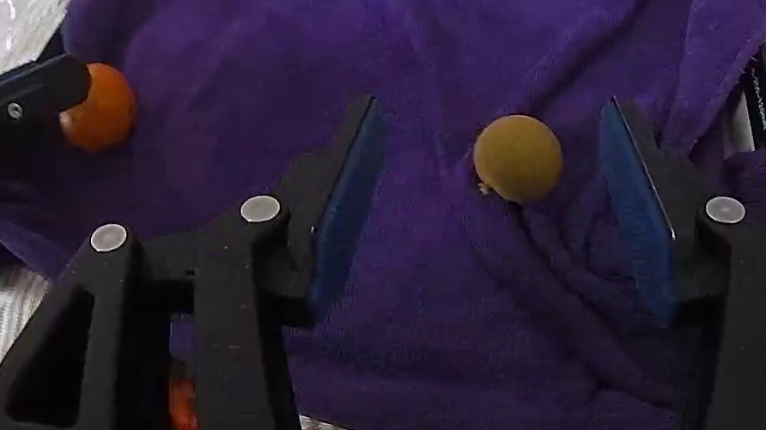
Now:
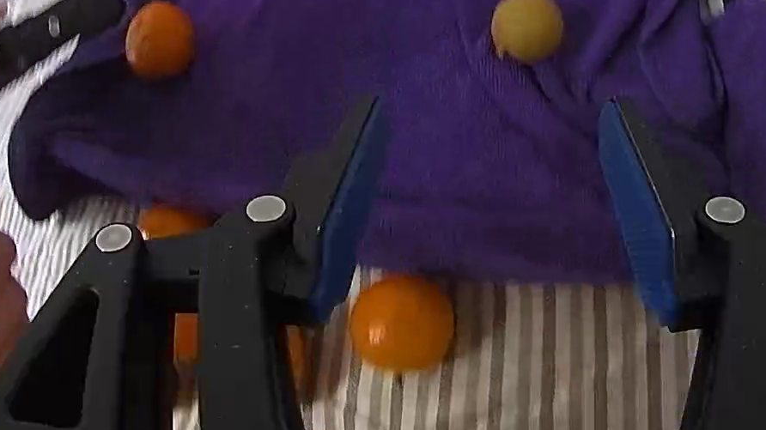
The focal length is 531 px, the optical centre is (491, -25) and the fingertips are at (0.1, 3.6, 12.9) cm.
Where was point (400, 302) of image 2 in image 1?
out of view
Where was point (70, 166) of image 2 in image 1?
out of view
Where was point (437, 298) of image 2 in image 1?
out of view
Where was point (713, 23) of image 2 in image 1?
[738, 157]
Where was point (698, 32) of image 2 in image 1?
[721, 171]
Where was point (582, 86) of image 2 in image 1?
[580, 234]
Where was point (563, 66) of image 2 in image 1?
[559, 209]
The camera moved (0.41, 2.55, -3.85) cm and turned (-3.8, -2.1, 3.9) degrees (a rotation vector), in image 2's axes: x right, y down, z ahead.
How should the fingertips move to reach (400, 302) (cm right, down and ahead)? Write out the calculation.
In image 1: out of view, so can't triangulate
Depth ≈ 12.9 cm
Right of the camera ≈ -2.6 cm
Down from the camera ≈ 9.3 cm
Offset = (right, down, depth) − fingertips = (-2.6, 9.3, 12.9) − (0.1, 3.6, 12.9) = (-2.7, 5.7, 0.0) cm
Between the fingers? no
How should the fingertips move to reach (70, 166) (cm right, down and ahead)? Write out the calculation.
In image 1: out of view, so can't triangulate
Depth ≈ 18.1 cm
Right of the camera ≈ -20.0 cm
Down from the camera ≈ 9.1 cm
Offset = (right, down, depth) − fingertips = (-20.0, 9.1, 18.1) − (0.1, 3.6, 12.9) = (-20.1, 5.5, 5.2) cm
Between the fingers? no
